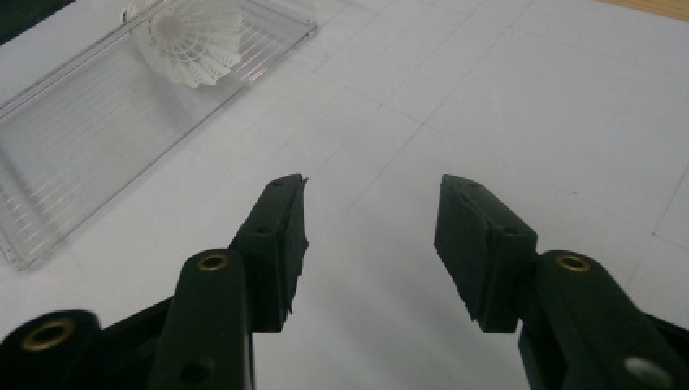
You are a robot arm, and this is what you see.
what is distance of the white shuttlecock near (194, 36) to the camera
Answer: Close to 0.242 meters.
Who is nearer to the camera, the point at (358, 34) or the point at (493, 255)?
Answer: the point at (493, 255)
